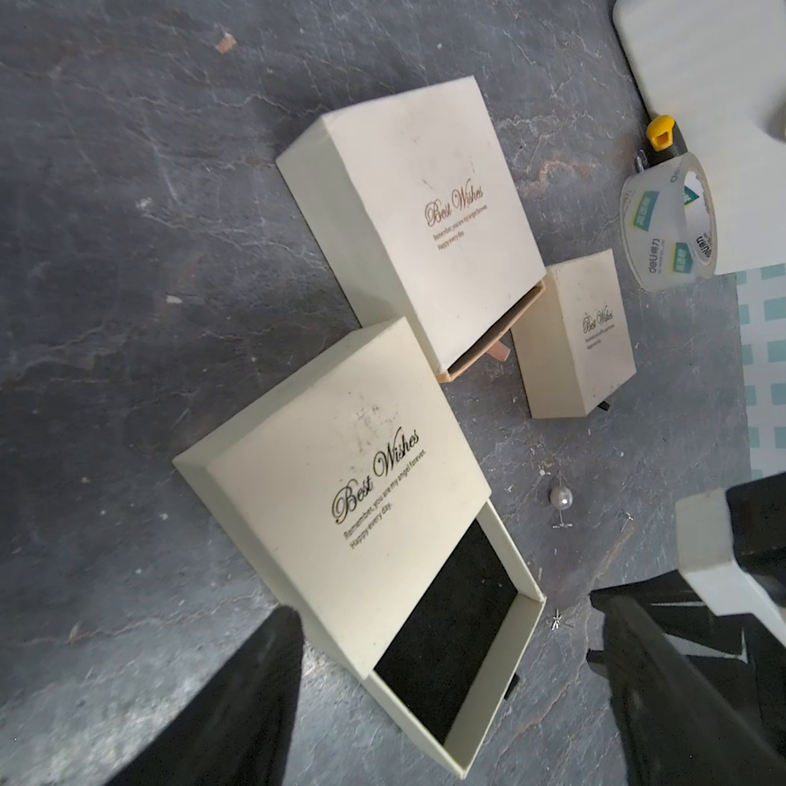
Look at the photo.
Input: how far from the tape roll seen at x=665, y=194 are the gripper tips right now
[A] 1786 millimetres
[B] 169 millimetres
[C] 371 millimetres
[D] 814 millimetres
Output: [C]
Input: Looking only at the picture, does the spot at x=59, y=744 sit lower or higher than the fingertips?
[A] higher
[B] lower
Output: [B]
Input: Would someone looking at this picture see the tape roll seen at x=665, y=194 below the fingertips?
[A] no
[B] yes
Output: [A]
